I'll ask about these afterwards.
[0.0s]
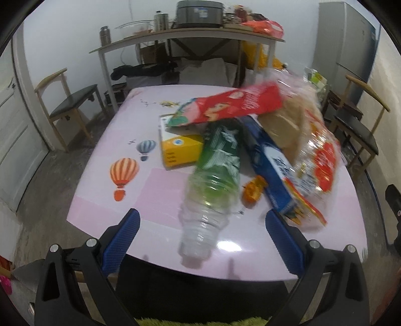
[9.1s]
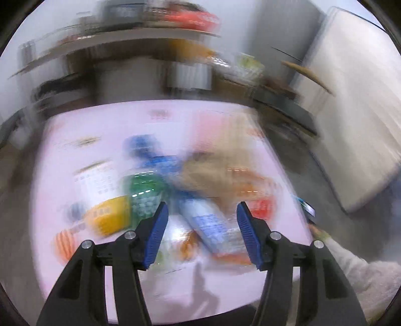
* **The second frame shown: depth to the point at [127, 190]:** 20.5 centimeters.
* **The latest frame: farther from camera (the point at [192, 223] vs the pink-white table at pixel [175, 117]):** The pink-white table at pixel [175, 117].
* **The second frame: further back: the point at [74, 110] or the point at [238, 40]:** The point at [238, 40].
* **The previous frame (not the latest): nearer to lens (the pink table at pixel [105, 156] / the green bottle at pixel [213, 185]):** The green bottle.
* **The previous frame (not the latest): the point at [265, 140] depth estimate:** 24.3 centimeters.
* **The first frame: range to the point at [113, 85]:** 141.1 centimeters.
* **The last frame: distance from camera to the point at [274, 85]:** 108.4 centimeters.
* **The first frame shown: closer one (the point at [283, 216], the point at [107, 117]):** The point at [283, 216].
